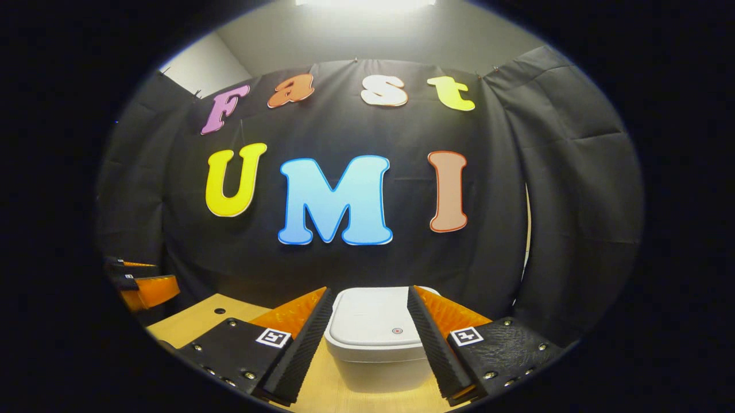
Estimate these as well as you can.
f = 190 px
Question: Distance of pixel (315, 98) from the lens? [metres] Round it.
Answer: Approximately 0.58 m

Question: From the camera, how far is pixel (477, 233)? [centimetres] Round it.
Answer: Approximately 59 cm

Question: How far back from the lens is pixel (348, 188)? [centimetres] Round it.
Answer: Approximately 53 cm

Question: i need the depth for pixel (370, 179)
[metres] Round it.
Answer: Approximately 0.54 m

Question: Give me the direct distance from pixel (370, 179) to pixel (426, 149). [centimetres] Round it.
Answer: Approximately 23 cm

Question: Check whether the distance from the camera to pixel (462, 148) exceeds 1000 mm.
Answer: No

